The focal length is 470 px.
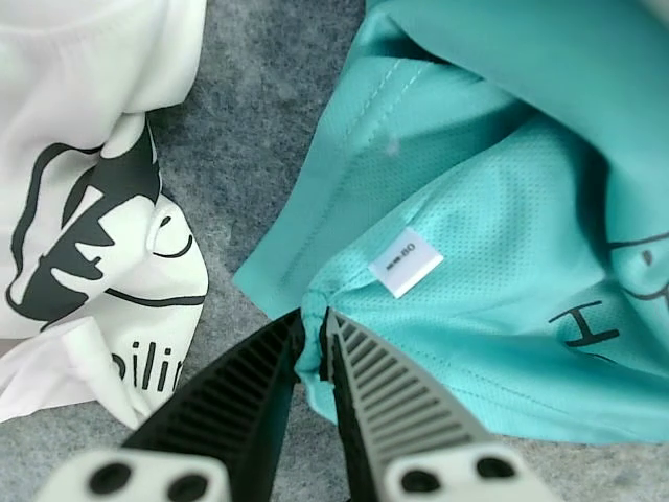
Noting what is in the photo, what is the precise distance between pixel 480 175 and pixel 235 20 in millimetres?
90

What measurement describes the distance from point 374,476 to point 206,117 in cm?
12.6

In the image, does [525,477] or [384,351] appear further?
[384,351]

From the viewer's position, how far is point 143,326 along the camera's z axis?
0.568 feet

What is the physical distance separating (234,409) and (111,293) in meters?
0.097

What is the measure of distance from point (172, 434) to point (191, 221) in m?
0.102

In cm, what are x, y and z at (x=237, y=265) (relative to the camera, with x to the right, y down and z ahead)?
(-3.4, 0.7, 18.2)

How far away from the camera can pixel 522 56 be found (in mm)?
136

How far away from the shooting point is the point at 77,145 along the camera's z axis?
0.145 m

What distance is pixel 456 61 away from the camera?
140 millimetres

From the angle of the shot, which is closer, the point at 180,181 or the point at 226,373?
the point at 226,373

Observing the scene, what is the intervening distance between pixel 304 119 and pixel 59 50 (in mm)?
73

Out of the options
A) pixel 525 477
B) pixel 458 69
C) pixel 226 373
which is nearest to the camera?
pixel 525 477

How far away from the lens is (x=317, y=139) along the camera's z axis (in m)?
0.160

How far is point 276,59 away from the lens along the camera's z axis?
155 mm

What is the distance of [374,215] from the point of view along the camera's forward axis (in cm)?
16.0

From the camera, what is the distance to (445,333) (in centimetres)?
16.6

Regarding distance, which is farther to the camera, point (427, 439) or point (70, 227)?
point (70, 227)

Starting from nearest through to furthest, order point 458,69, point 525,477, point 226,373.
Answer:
1. point 525,477
2. point 226,373
3. point 458,69

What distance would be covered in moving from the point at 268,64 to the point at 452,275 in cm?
9.0

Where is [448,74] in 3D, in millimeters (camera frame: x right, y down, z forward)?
(36, -51, 142)

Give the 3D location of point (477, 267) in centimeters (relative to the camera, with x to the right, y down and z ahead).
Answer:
(4.7, 0.6, 14.9)

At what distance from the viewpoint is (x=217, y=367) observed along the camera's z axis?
0.339 feet
